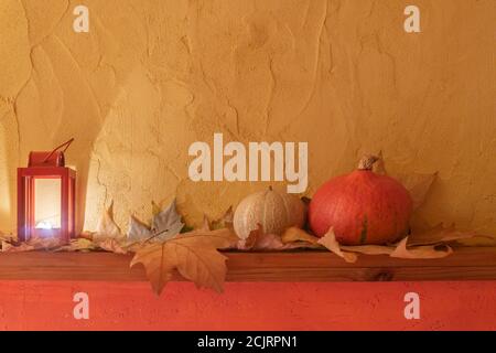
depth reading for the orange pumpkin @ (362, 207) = 3.9 feet.
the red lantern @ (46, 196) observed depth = 4.2 feet.
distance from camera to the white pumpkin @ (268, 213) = 4.0 feet.
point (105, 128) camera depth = 4.5 feet.
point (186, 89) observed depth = 4.5 feet.
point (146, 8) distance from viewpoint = 4.5 feet.
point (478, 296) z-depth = 4.4 feet.
